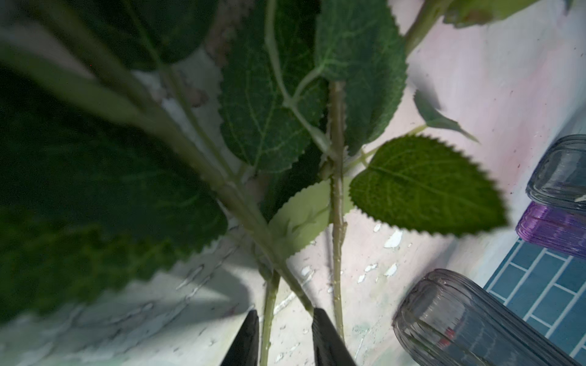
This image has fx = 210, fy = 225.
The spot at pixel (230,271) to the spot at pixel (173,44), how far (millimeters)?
~73 millimeters
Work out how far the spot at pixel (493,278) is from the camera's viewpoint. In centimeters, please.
~59.1 centimeters
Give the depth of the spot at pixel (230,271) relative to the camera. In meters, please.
~0.086 meters
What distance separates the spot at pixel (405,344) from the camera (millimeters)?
~218 millimeters
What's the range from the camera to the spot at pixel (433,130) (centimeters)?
~12.5 centimeters
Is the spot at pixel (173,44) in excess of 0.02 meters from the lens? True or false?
true
